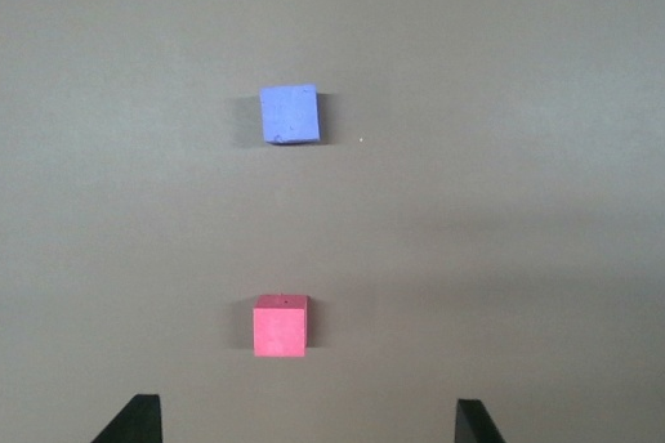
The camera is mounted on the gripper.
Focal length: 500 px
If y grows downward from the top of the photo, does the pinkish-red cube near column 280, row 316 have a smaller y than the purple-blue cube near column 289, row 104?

no

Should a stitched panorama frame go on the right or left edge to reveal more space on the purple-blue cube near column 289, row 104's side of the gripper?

left

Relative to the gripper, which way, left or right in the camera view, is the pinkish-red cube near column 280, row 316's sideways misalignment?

left

